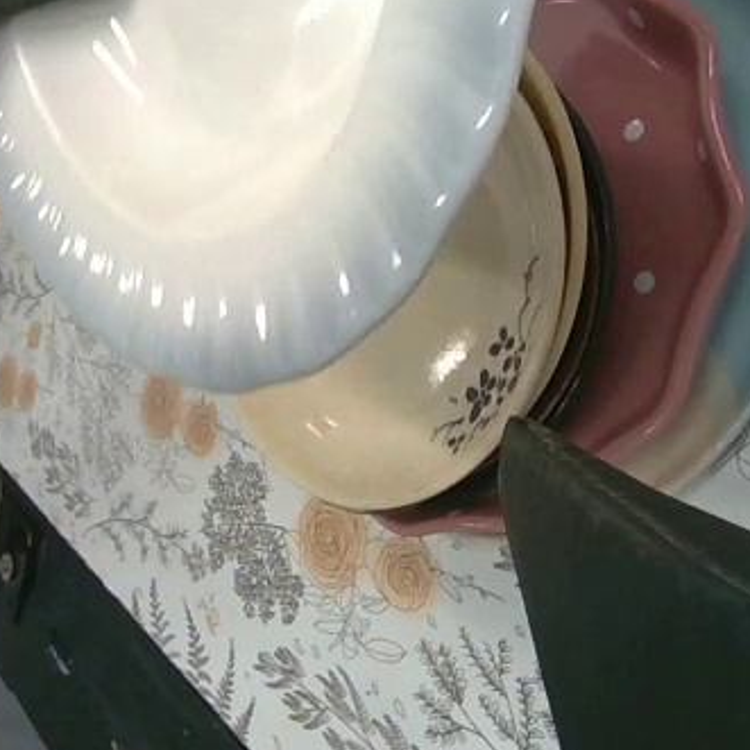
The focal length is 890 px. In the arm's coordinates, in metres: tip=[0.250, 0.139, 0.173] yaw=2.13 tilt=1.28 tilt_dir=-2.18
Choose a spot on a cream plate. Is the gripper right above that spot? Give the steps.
Cream plate: pixel (388, 427)
Where the gripper would land: (685, 467)
Offset right in the picture ≈ -0.078 m
Offset up in the picture ≈ 0.015 m
Picture right, in the arm's axes = (cos(yaw), sin(yaw)) = (cos(2.13), sin(2.13)) = (-0.531, 0.848)
Picture up, in the arm's axes = (-sin(yaw), cos(yaw)) = (-0.848, -0.531)
Move = offset right · picture right + offset up · picture up = -0.078 · (-0.531, 0.848) + 0.015 · (-0.848, -0.531) = (0.029, -0.074) m
New position = tip + move = (0.250, 0.139) + (0.029, -0.074) = (0.279, 0.065) m
Distance to move = √(0.029² + (-0.074)²) = 0.079 m
Lined up (within 0.02 m)? 0.079 ≥ 0.02, so no
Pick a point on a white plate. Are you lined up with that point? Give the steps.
White plate: pixel (234, 146)
Where the gripper would land: (685, 467)
Offset right in the picture ≈ -0.017 m
Offset up in the picture ≈ 0.060 m
Picture right, in the arm's axes = (cos(yaw), sin(yaw)) = (cos(2.13), sin(2.13)) = (-0.531, 0.848)
Picture up, in the arm's axes = (-sin(yaw), cos(yaw)) = (-0.848, -0.531)
Move = offset right · picture right + offset up · picture up = -0.017 · (-0.531, 0.848) + 0.060 · (-0.848, -0.531) = (-0.042, -0.046) m
New position = tip + move = (0.250, 0.139) + (-0.042, -0.046) = (0.208, 0.093) m
Distance to move = √((-0.042)² + (-0.046)²) = 0.062 m
Lined up (within 0.02 m)? 0.062 ≥ 0.02, so no
